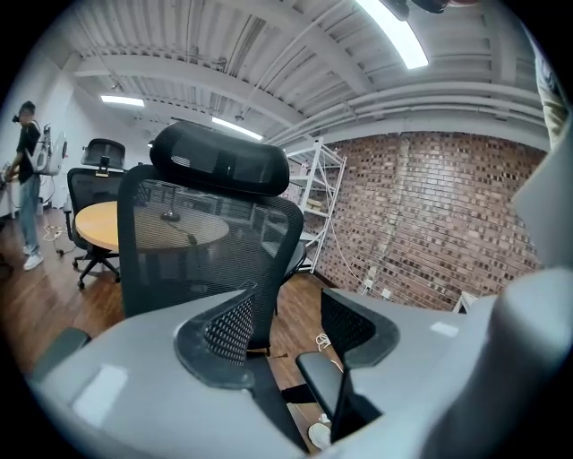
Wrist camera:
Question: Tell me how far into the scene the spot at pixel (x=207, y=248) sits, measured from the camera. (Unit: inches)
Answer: 11.8 inches.

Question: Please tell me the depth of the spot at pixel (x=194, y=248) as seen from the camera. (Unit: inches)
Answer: 11.2 inches.

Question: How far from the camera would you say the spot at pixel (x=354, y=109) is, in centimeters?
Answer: 141.5 centimeters.

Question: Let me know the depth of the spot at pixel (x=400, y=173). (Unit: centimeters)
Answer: 125.7 centimeters.

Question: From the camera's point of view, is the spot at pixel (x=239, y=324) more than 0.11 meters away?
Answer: No.

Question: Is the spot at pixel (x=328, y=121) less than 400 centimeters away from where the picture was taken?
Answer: Yes.

